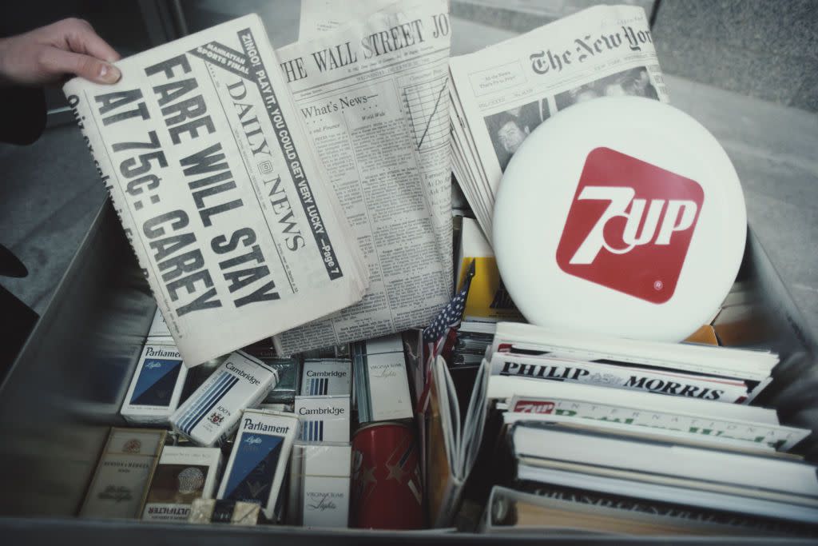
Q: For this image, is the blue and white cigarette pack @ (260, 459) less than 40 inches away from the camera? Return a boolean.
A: True
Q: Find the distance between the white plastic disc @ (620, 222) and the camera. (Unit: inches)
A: About 19 inches
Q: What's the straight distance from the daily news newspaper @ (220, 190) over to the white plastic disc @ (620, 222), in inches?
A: About 14 inches
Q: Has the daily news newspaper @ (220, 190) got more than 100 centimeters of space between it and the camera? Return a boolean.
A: False
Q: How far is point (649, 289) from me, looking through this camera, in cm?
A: About 49 centimeters
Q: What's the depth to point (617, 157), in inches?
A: About 19 inches
